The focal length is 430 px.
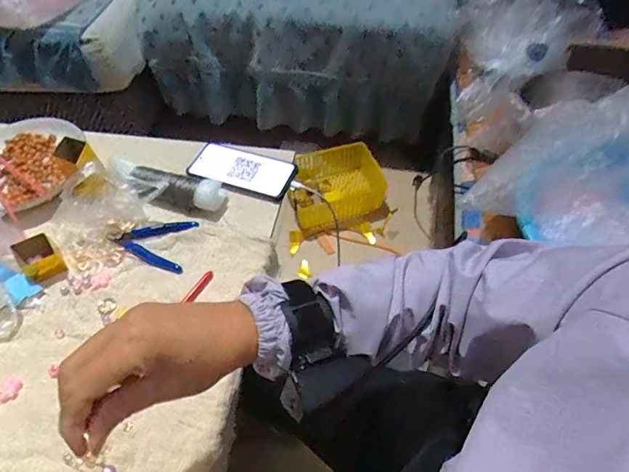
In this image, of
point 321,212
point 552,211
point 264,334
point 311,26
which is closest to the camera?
point 264,334

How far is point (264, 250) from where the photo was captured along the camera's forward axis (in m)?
0.565

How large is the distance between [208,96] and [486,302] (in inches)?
43.50

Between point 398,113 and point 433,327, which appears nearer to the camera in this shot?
point 433,327

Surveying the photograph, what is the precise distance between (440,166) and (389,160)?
429mm

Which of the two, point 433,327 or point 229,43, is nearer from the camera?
point 433,327

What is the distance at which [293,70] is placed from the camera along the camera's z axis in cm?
111.4

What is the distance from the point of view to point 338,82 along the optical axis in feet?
3.651

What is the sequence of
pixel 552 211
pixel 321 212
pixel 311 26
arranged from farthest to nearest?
pixel 321 212 > pixel 311 26 > pixel 552 211

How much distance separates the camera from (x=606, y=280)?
25.6cm

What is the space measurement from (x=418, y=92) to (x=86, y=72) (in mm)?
881

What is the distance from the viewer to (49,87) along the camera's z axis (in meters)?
1.121

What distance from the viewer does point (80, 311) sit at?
51.9cm

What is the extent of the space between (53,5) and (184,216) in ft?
2.679

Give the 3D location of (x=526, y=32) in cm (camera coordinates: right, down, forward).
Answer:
(60.1, -57.6, 120.3)

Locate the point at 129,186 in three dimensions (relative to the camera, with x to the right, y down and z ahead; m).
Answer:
(-0.248, -0.066, 0.570)

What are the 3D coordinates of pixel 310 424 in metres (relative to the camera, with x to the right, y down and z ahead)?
(-0.005, 0.234, 0.527)

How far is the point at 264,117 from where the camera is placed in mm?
1262

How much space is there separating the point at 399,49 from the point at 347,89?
0.176m

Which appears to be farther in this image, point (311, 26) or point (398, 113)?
point (398, 113)

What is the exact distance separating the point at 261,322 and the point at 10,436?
336 mm

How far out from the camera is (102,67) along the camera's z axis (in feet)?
3.554

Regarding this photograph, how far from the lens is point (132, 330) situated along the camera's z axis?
0.272 meters
